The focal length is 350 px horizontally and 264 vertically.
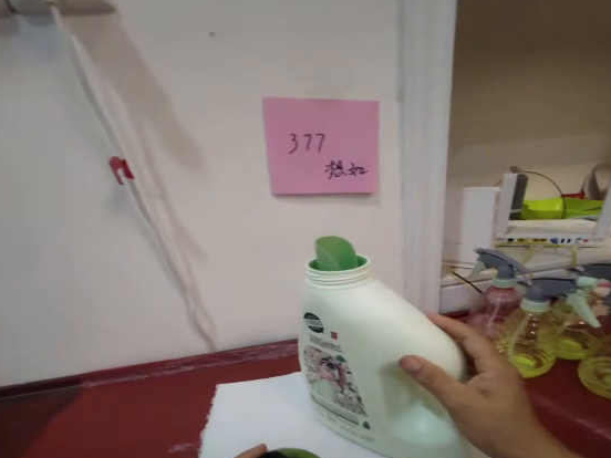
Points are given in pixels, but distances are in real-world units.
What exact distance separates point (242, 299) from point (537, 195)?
75.7cm

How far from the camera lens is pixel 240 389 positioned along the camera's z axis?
448mm

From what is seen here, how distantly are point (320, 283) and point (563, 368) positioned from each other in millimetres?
383

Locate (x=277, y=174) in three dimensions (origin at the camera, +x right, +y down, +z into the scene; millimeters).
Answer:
(-33, -85, 471)

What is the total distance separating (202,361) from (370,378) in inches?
14.31

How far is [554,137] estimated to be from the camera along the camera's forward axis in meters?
0.94

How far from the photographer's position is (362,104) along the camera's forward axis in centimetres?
46.2

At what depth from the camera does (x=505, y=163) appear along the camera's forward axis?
3.112 feet

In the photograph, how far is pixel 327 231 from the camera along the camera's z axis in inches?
19.81

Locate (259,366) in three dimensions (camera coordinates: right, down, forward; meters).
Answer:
(-0.074, 0.279, 0.503)

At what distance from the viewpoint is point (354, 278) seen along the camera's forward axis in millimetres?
287

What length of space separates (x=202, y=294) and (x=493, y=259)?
16.79 inches

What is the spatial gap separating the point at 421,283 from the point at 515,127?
0.70 meters

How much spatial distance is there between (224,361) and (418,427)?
1.148 ft

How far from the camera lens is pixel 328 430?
34.6 cm

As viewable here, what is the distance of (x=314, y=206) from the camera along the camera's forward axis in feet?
1.62

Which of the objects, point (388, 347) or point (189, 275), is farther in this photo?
point (189, 275)

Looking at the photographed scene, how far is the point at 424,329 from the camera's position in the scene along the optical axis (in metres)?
0.26

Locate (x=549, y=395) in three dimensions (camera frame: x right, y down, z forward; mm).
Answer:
(299, 265, 356)

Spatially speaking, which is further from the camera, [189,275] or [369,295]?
[189,275]
